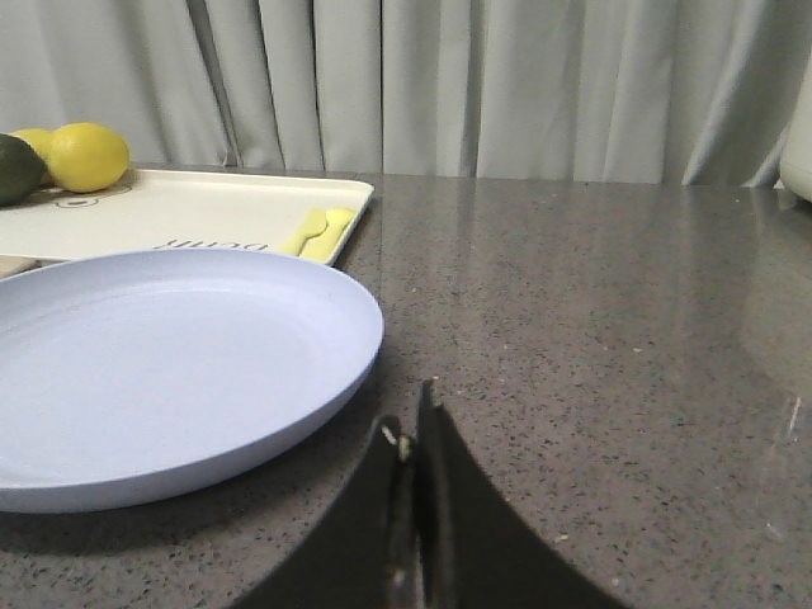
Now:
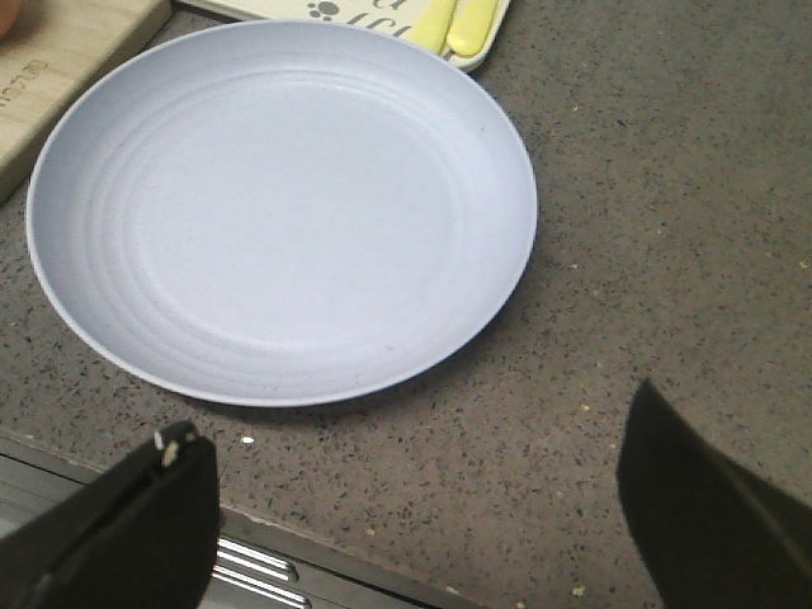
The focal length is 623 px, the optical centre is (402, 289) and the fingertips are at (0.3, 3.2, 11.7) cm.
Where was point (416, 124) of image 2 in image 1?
[274, 308]
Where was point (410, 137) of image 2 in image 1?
[269, 317]
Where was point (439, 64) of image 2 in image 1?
[288, 259]
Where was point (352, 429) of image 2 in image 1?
[211, 539]
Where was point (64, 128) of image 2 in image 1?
out of view
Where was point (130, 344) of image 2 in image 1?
out of view
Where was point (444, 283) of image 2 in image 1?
[308, 401]
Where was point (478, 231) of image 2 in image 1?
[338, 360]
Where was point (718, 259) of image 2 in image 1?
[563, 357]
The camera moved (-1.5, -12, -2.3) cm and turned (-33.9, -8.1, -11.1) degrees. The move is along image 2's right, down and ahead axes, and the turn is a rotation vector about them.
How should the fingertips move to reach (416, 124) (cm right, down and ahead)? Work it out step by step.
In image 1: (274, 308)
Lens distortion: small
Without the rotation = (274, 308) rotated by (33.9, 8.1, 11.1) degrees = (390, -119)
Disparity in y = -119 − 124 = -243 px
Pixels from centre = -119 − 289 = -408 px
Depth = (focal length × move down − pixels from centre × move ahead) ÷ disparity = (623 × (-12) − (-408) × (-2.3)) ÷ (-243) = (-7476 − 938.4) ÷ (-243) = -8414.4 ÷ (-243) = 34.6 cm
Right of the camera = (x − centre x) × depth ÷ focal length = (416 − 402) × 34.6 ÷ 623 = 0.8 cm
Down from the camera = (y − centre y) × depth ÷ focal length = (124 − 289) × 34.6 ÷ 623 = -9.2 cm
From the fingertips = (right, down, depth) − fingertips = (0.8, -9.2, 34.6) − (0.3, 3.2, 11.7) = (0.5, -12.4, 22.9) cm
Would closing now pinch that exact spot? no
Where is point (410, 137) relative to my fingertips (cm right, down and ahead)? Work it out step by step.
In image 1: (269, 317)
Lens distortion: small
Without the rotation = (269, 317) rotated by (33.9, 8.1, 11.1) degrees = (383, -108)
Disparity in y = -108 − 137 = -245 px
Pixels from centre = -108 − 289 = -397 px
Depth = (focal length × move down − pixels from centre × move ahead) ÷ disparity = (623 × (-12) − (-397) × (-2.3)) ÷ (-245) = (-7476 − 913.1) ÷ (-245) = -8389.1 ÷ (-245) = 34.2 cm
Right of the camera = (x − centre x) × depth ÷ focal length = (410 − 402) × 34.2 ÷ 623 = 0.4 cm
Down from the camera = (y − centre y) × depth ÷ focal length = (137 − 289) × 34.2 ÷ 623 = -8.3 cm
From the fingertips = (right, down, depth) − fingertips = (0.4, -8.3, 34.2) − (0.3, 3.2, 11.7) = (0.1, -11.5, 22.5) cm
Would closing now pinch that exact spot? no
